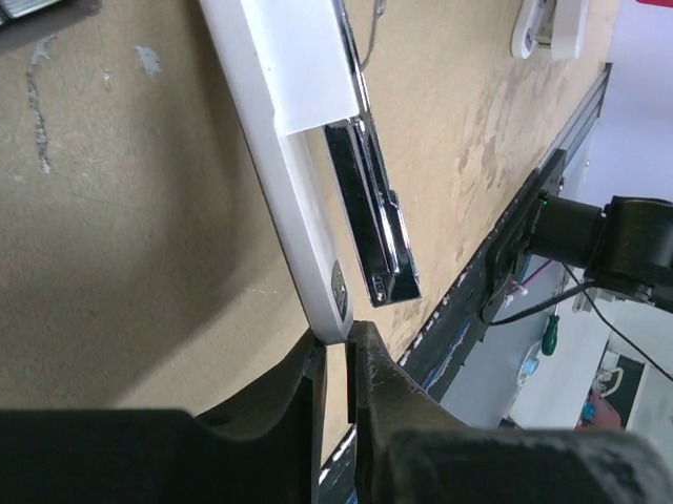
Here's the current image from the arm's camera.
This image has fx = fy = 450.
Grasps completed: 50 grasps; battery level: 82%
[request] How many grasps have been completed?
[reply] 50 grasps have been completed.
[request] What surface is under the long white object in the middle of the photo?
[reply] A worn tan tabletop
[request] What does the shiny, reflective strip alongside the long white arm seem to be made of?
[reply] Shiny metal
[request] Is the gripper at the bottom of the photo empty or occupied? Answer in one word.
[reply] Occupied
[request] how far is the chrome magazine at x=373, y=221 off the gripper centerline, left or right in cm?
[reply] 0.9 cm right.
